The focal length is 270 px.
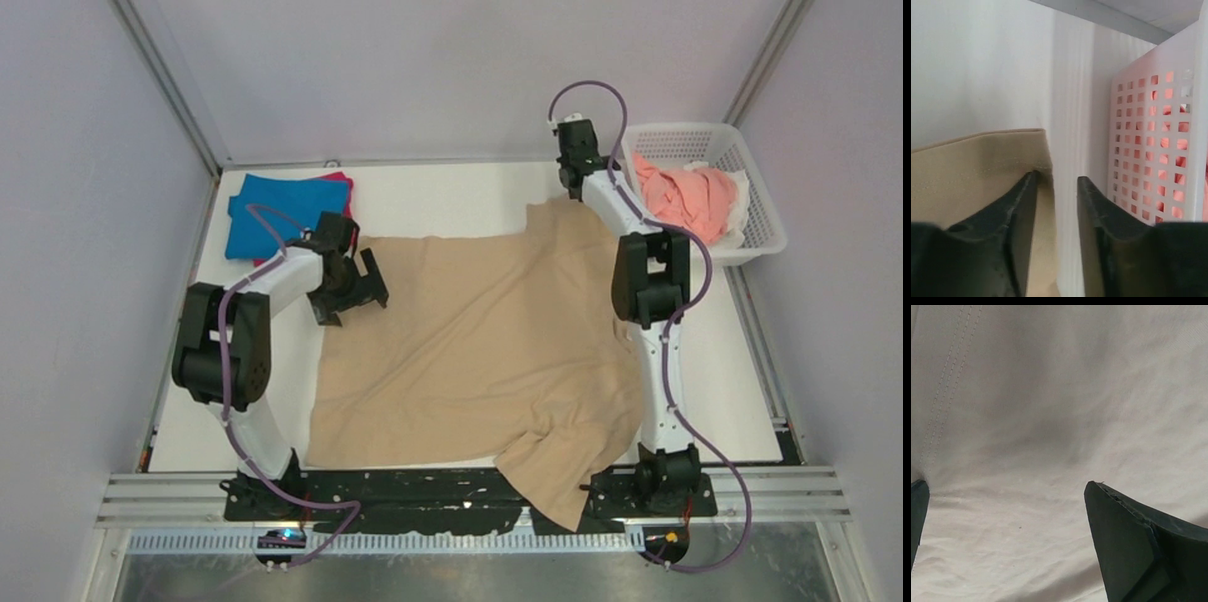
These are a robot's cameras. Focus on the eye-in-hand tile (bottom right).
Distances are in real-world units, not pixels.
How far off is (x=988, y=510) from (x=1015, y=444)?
2.03 inches

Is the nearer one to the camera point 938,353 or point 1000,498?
point 938,353

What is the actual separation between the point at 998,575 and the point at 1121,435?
0.14m

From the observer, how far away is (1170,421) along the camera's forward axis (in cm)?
17.2

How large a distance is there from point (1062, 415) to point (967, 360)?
0.188 feet

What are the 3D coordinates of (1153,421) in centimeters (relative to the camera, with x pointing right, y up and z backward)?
(5.4, 1.9, -16.8)

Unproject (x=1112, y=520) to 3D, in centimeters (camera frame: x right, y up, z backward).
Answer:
(2.1, -2.7, -11.5)

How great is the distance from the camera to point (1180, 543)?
0.240 ft

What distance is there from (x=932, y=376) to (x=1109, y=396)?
9.0 cm

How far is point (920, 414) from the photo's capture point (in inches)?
4.66

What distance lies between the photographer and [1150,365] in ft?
0.48

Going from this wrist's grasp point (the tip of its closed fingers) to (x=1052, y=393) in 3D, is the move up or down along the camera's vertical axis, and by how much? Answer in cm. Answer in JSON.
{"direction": "up", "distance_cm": 4.9}

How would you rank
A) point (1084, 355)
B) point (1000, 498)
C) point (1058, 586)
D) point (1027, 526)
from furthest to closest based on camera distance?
point (1058, 586), point (1027, 526), point (1000, 498), point (1084, 355)

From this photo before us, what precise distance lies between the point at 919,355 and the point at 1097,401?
9.1 cm

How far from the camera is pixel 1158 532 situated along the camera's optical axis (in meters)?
0.08

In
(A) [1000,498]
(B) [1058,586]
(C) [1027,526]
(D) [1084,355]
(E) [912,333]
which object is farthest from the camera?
(B) [1058,586]

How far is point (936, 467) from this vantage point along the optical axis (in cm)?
13.7

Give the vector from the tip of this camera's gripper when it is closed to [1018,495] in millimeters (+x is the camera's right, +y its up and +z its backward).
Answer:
(2, -8, -21)

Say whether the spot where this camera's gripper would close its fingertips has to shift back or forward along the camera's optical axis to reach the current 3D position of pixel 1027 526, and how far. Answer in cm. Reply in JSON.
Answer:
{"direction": "forward", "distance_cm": 3.9}

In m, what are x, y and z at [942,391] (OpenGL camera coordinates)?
(-0.054, 0.029, -0.117)

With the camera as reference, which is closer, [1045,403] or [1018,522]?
[1045,403]

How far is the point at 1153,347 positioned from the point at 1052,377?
5.3 centimetres

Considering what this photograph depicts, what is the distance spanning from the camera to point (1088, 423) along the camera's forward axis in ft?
0.51

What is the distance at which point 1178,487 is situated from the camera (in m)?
0.21

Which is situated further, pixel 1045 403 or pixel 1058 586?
pixel 1058 586

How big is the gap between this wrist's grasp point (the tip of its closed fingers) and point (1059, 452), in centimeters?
3.5

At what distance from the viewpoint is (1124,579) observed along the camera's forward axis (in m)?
0.10
